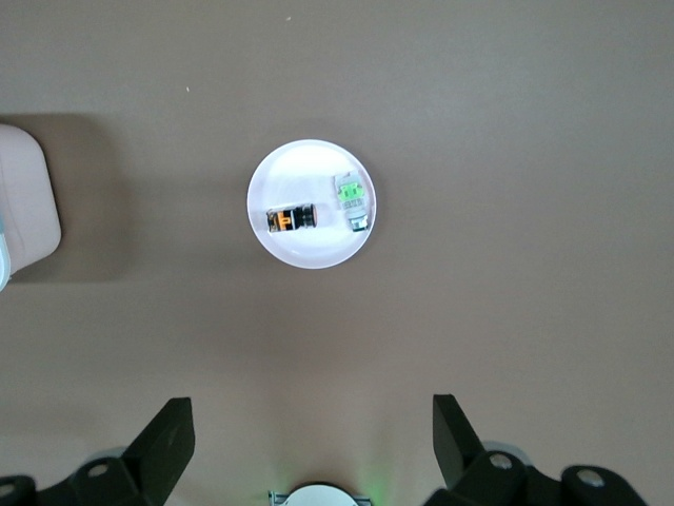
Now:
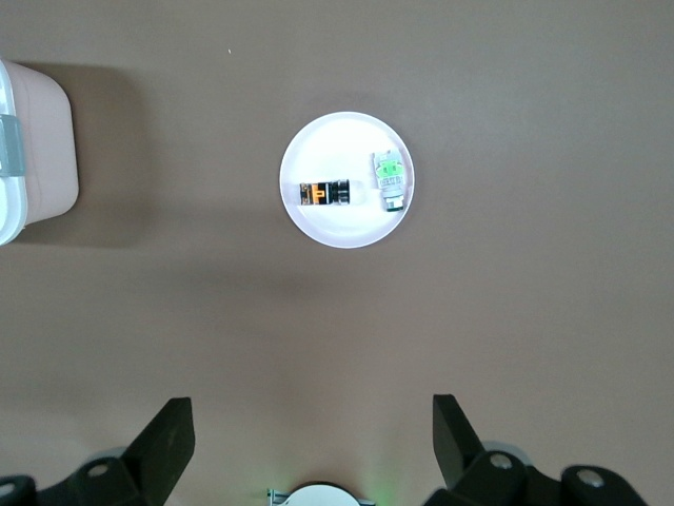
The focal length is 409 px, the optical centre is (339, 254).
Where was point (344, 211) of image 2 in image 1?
[312, 234]
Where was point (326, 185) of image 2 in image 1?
[291, 211]
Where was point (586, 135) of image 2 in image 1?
[540, 143]
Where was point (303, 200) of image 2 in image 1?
[271, 228]
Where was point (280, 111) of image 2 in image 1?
[242, 142]
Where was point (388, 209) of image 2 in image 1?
[353, 229]
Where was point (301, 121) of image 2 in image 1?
[263, 151]
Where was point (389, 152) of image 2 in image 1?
[348, 174]
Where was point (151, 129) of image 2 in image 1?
[121, 169]
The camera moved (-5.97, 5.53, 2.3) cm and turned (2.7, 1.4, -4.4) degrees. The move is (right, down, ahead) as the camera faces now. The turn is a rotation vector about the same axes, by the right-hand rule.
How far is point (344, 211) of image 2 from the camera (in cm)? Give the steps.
In image 1: (312, 234)
Lens distortion: small
With the camera's turn undone = (312, 234) rotated by (-2.7, -1.4, 4.4) degrees = (303, 251)
Disparity in x = 303 - 344 = -41 px
Pixels from centre = 303 - 339 = -36 px
Depth = (focal length × move right - pixels from centre × move ahead) / disparity = (409 × (-5.97) - (-36) × 2.3) / (-41) = (-2441.73 - (-82.8)) / (-41) = -2358.93 / (-41) = 57.5 cm
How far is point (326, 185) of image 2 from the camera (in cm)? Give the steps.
In image 1: (291, 211)
Lens distortion: small
With the camera's turn undone = (291, 211) rotated by (-2.7, -1.4, 4.4) degrees = (284, 226)
Disparity in x = 284 - 326 = -42 px
Pixels from centre = 284 - 339 = -55 px
Depth = (focal length × move right - pixels from centre × move ahead) / disparity = (409 × (-5.97) - (-55) × 2.3) / (-42) = (-2441.73 - (-126.5)) / (-42) = -2315.23 / (-42) = 55.1 cm
